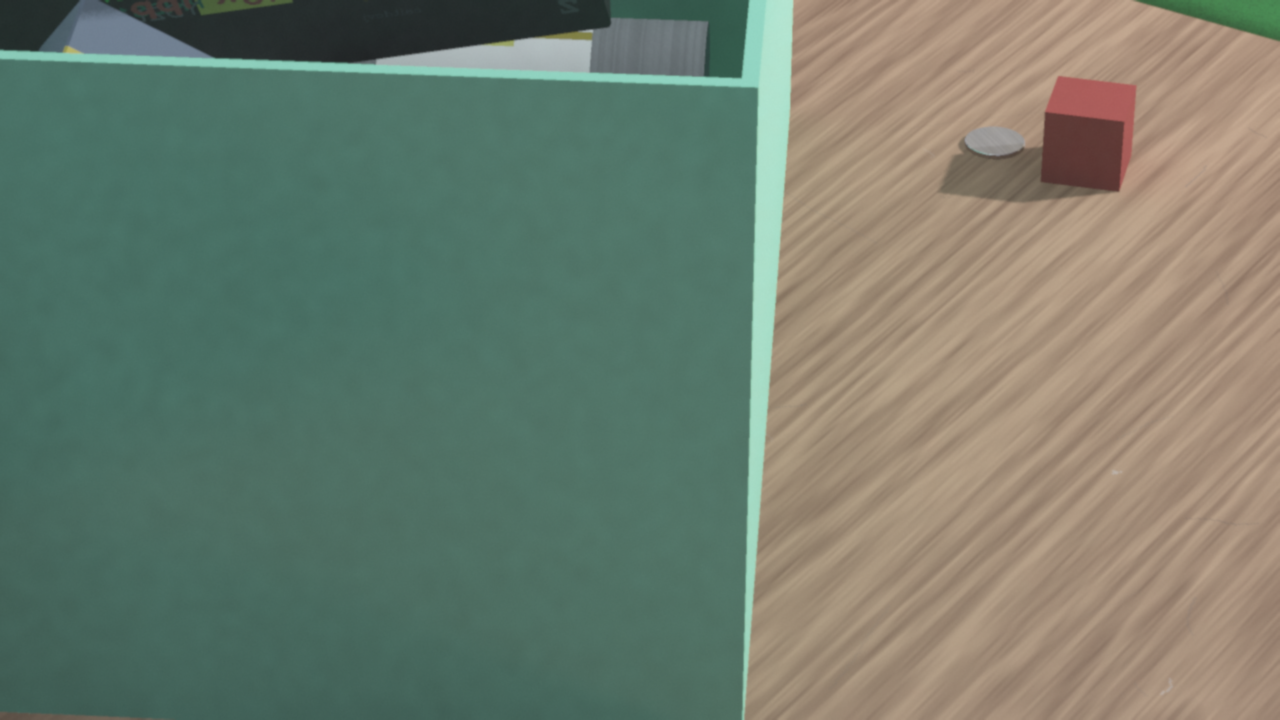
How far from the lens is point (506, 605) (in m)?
1.35

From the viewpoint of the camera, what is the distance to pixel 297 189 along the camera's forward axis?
50.70 inches

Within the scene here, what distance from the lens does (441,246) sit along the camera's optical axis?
129.4 cm

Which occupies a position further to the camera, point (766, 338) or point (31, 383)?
point (766, 338)

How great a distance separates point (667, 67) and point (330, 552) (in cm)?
33.2

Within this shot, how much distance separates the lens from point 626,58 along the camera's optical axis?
5.334ft

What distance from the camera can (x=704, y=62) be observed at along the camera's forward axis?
162.6 centimetres

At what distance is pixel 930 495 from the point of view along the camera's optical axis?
1494 mm

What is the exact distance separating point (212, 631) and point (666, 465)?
0.15 meters

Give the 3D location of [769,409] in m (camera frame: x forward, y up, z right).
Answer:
(1.538, -0.016, 0.043)

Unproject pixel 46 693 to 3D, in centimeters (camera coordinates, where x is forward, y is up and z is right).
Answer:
(138.2, -9.9, -17.7)

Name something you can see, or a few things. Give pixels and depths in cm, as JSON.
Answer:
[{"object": "coin", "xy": [994, 142], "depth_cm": 169.5}]

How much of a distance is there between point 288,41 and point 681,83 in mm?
274

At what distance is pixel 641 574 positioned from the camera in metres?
1.35

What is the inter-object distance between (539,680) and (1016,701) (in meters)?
0.15

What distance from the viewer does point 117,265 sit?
51.35 inches

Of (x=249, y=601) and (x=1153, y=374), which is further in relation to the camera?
(x=1153, y=374)

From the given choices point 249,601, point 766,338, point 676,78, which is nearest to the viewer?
point 676,78
